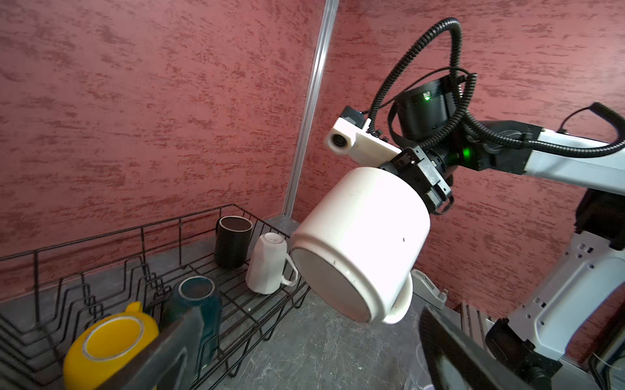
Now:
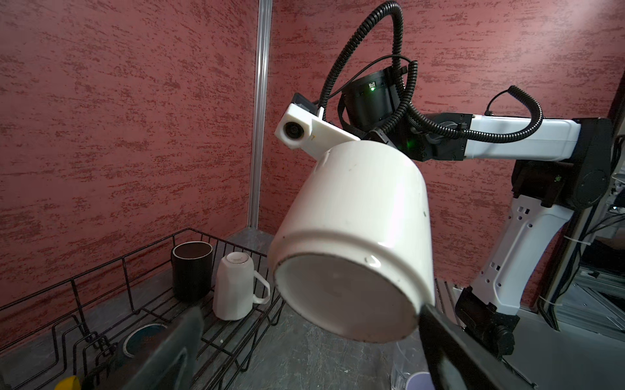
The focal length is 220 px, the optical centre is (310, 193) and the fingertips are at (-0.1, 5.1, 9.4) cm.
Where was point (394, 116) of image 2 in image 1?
[451, 126]
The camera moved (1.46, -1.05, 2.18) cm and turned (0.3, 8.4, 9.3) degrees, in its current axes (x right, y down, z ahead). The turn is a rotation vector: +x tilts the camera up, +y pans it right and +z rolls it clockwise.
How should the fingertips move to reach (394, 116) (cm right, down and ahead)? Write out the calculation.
Same point in image 1: (451, 126)
Lens distortion: small
Without the rotation = (451, 126) rotated by (-0.3, -8.4, -9.3) degrees = (398, 114)
Shift in x = 398 - 394 = 4 px, too small to triangulate
Estimated depth: about 25.4 cm
Right of the camera: about 9.8 cm
Down from the camera: about -8.3 cm
From the fingertips = (right, down, depth) - fingertips = (9.8, -8.3, 25.4) - (-0.1, 5.1, 9.4) = (9.9, -13.4, 16.0) cm
Would closing now pinch that exact spot? no
